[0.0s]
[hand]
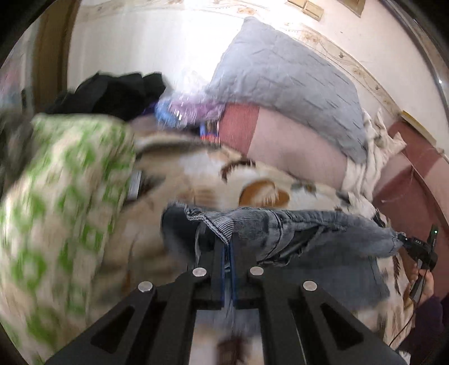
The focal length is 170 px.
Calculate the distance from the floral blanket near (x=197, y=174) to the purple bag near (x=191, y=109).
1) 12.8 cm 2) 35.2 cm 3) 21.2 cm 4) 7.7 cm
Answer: 3
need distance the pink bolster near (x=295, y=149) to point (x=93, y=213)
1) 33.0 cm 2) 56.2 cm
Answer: 2
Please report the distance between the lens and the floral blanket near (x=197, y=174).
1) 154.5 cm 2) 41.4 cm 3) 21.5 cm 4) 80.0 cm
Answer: 2
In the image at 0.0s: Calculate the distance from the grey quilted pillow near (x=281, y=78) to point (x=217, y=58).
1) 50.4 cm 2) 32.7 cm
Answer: 2
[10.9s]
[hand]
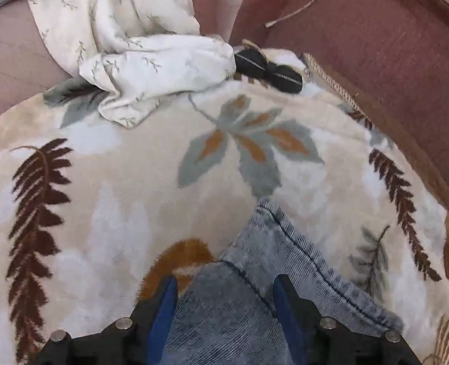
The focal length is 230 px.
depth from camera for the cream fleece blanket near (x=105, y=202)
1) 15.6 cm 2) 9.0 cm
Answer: 1
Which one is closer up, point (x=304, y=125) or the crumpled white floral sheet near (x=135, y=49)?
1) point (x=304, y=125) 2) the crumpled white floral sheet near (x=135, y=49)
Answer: 2
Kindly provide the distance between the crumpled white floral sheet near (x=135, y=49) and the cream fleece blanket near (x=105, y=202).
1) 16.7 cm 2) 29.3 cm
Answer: 1
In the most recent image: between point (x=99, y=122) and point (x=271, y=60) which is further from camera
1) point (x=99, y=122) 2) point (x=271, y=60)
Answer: 2
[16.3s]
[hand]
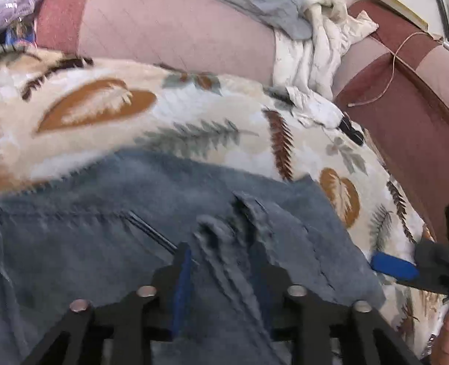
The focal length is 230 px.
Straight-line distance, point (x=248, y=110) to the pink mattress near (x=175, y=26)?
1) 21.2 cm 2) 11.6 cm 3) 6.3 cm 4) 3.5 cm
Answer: 1
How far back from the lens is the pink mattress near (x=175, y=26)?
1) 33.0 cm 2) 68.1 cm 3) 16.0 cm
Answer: 1
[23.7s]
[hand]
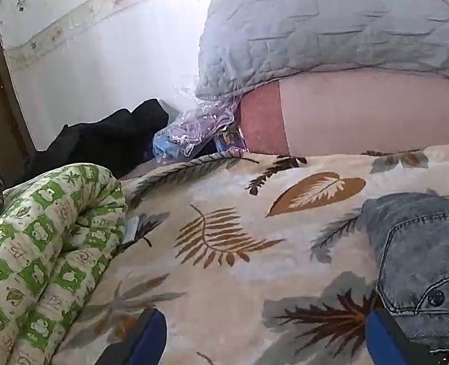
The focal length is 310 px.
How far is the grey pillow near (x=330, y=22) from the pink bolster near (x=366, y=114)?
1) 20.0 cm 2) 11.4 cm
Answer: 1
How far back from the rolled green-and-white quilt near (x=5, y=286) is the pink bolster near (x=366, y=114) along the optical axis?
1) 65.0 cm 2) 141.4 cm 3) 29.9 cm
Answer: 3
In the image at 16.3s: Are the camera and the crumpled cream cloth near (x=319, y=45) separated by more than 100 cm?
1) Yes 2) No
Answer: 2
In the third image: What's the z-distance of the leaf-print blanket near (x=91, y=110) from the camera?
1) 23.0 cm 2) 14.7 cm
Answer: 1
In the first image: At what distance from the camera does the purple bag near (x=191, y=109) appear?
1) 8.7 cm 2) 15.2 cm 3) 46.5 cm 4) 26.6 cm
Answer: 3
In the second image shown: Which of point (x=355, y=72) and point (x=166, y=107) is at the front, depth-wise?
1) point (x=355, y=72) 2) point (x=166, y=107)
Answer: 2
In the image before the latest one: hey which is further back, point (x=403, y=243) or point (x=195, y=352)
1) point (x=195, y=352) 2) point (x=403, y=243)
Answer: 2
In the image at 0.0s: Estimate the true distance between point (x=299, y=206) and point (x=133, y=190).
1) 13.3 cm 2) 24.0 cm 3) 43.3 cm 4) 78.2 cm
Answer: 3
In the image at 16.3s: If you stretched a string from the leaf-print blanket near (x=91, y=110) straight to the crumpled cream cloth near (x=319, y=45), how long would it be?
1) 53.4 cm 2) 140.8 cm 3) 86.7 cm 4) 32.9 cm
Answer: 1
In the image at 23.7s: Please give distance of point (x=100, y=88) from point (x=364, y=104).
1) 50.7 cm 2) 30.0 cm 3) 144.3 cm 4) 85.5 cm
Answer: 4
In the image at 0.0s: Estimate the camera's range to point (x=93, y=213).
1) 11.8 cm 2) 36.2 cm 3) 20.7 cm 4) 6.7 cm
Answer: 3
